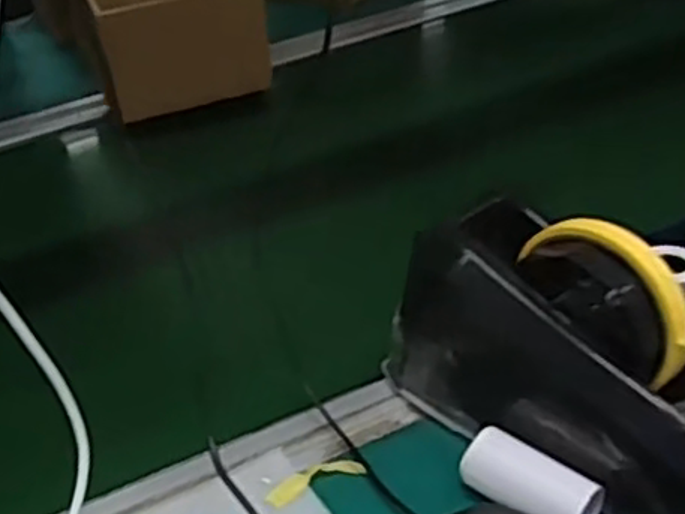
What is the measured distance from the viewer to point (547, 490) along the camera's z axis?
16.70 inches

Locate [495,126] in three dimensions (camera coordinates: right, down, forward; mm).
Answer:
(121, -105, 762)

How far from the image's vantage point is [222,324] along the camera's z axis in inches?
24.54

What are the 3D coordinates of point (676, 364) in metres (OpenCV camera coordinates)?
(0.144, 0.048, 0.416)

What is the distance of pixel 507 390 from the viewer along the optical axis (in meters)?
0.46

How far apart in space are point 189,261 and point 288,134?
0.17m

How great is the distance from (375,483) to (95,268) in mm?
291

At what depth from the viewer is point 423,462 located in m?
0.47

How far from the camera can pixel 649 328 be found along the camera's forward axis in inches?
16.32

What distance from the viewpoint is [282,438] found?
478mm

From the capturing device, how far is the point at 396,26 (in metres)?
0.90

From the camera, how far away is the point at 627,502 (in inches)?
17.37

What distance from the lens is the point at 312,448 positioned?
47.2 centimetres

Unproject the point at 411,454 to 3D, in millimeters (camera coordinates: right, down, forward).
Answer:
(34, 102, 472)

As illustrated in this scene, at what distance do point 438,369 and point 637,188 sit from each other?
0.28 m

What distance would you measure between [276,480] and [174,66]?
382mm
